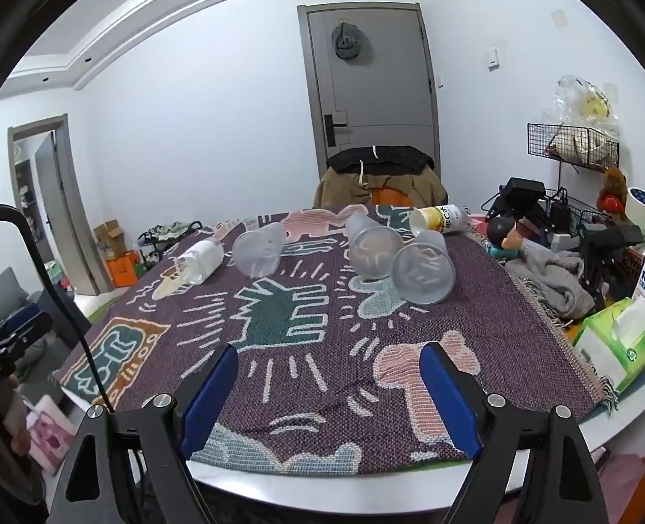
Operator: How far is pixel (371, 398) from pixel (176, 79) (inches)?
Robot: 94.6
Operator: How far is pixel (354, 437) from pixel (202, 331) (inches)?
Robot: 10.2
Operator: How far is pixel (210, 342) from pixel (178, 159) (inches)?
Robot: 80.8
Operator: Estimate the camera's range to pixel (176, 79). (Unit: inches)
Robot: 59.2
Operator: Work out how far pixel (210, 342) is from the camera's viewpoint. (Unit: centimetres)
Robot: 32.1
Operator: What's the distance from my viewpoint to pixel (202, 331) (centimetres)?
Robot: 34.4
